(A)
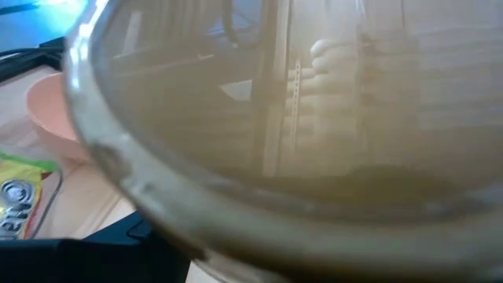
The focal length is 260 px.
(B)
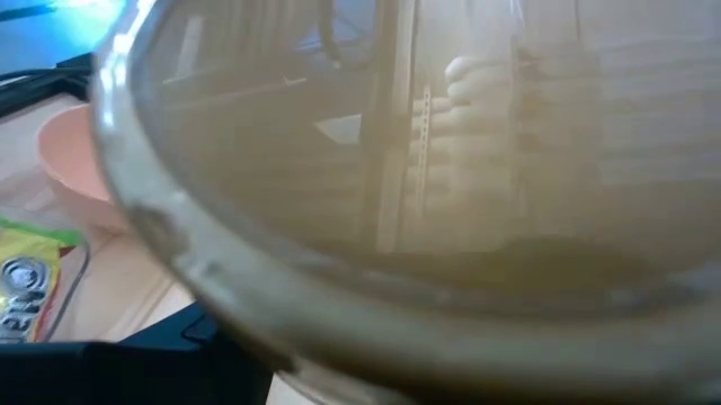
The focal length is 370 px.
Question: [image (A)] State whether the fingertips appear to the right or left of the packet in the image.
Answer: Right.

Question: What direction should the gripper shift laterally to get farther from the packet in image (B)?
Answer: Right.

